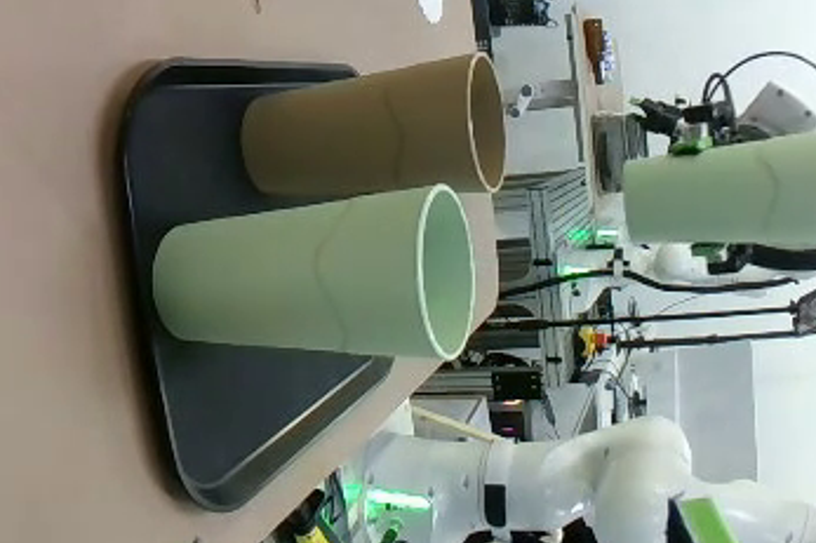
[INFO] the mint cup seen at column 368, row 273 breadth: 2.8 inches.
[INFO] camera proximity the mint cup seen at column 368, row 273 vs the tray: The mint cup.
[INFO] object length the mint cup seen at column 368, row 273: 6.8 inches.
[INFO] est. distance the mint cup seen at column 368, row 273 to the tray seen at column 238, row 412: 7.7 inches.
